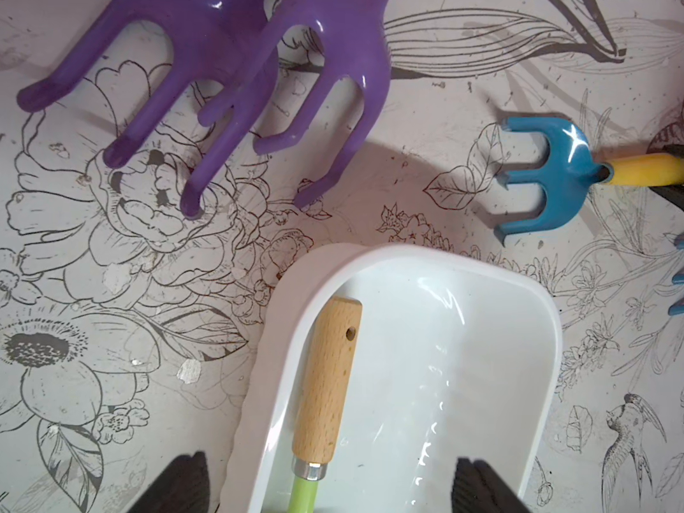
Q: Say someone nudges the yellow handle located at (649, 168) straight toward the middle of the picture. Would it slide left or right? Return JSON.
A: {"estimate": "left"}
Q: If the yellow handle located at (649, 168) were pushed straight toward the wooden handle located at (334, 335), which way would it move from the camera's view, right or left? Return JSON.
A: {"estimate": "left"}
